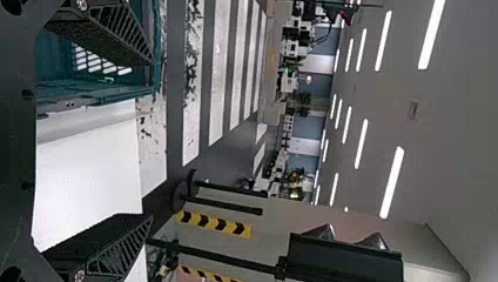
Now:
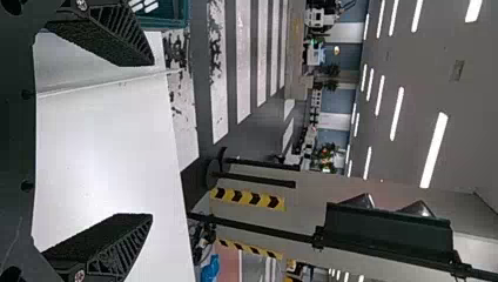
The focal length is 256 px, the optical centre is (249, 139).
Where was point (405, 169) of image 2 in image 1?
[367, 198]
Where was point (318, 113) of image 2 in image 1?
[290, 137]
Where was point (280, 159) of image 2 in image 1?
[250, 182]
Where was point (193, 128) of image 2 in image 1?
[162, 151]
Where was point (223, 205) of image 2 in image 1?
[189, 229]
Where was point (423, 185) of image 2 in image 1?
[382, 214]
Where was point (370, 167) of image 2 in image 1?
[336, 193]
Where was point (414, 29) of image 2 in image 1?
[377, 69]
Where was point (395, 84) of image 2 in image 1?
[360, 115]
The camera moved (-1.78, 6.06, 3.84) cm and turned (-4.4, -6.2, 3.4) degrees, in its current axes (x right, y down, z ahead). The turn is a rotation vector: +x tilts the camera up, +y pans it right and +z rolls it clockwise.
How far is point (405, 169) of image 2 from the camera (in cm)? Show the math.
Same point in image 1: (367, 198)
Lens distortion: small
Corrected for the turn = (367, 198) rotated by (4.4, 6.2, -3.4) degrees = (403, 172)
Parallax in y = 172 - 169 = 3 px, too small to triangulate
Depth by eye ~ 483.2 cm
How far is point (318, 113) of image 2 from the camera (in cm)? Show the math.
Same point in image 1: (290, 137)
Lens distortion: small
Corrected for the turn = (290, 137) rotated by (4.4, 6.2, -3.4) degrees = (318, 114)
Parallax in y = 114 - 113 = 1 px, too small to triangulate
Depth by eye ~ 1505.3 cm
